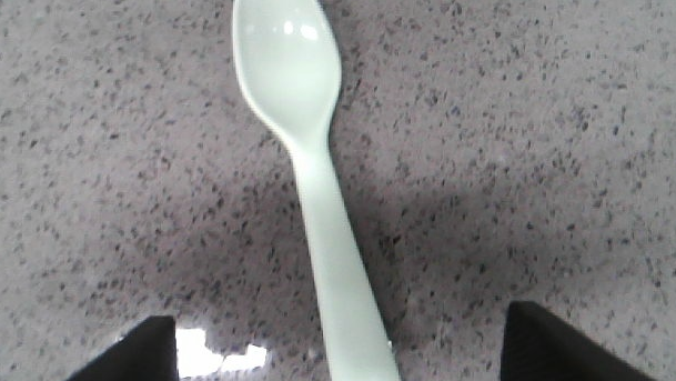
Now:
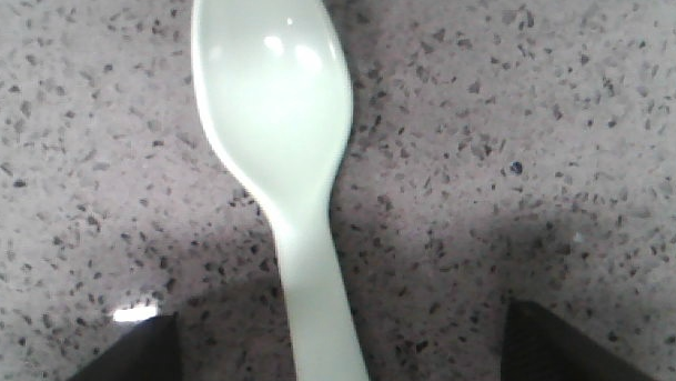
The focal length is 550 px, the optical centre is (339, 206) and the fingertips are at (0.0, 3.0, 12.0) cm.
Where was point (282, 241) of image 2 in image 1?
[298, 167]
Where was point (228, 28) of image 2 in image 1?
[256, 16]
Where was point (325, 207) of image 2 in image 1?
[326, 142]
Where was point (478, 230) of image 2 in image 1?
[432, 156]
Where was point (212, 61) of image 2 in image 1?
[247, 35]
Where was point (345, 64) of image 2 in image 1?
[335, 41]
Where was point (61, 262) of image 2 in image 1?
[144, 190]
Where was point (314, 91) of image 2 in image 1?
[315, 59]
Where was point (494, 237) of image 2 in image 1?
[443, 160]
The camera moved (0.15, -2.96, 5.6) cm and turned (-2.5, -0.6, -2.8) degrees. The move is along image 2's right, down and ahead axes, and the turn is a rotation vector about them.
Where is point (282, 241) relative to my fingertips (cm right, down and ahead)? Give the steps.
Same point in image 1: (298, 167)
Lens distortion: small
Corrected for the turn = (298, 167) rotated by (2.5, 0.6, 2.8) degrees = (306, 141)
Parallax in y = 141 − 241 = -100 px
Pixels from centre = 141 − 206 = -65 px
Depth = (focal length × move down − pixels from centre × move ahead) / parallax = (550 × (-2.96) − (-65) × 5.6) / (-100) = (-1628 − (-364)) / (-100) = -1264 / (-100) = 12.6 cm
Right of the camera = (x − centre x) × depth / focal length = (282 − 339) × 12.6 / 550 = -1.3 cm
Down from the camera = (y − centre y) × depth / focal length = (241 − 206) × 12.6 / 550 = 0.8 cm
From the fingertips = (right, down, depth) − fingertips = (-1.3, 0.8, 12.6) − (0.0, 3.0, 12.0) = (-1.3, -2.2, 0.6) cm
Between the fingers? maybe
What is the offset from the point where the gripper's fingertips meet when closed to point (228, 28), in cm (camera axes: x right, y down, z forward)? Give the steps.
Same point in image 1: (256, 16)
Lens distortion: small
Corrected for the turn = (256, 16) rotated by (2.5, 0.6, 2.8) degrees = (271, -15)
Parallax in x = 271 − 228 = 43 px
Pixels from centre = 271 − 339 = -68 px
Depth = (focal length × move right − pixels from centre × move ahead) / parallax = (550 × 0.15 − (-68) × 5.6) / 43 = (82.5 − (-380.8)) / 43 = 463.3 / 43 = 10.8 cm
Right of the camera = (x − centre x) × depth / focal length = (228 − 339) × 10.8 / 550 = -2.2 cm
Down from the camera = (y − centre y) × depth / focal length = (28 − 206) × 10.8 / 550 = -3.5 cm
From the fingertips = (right, down, depth) − fingertips = (-2.2, -3.5, 10.8) − (0.0, 3.0, 12.0) = (-2.2, -6.5, -1.2) cm
Between the fingers? no
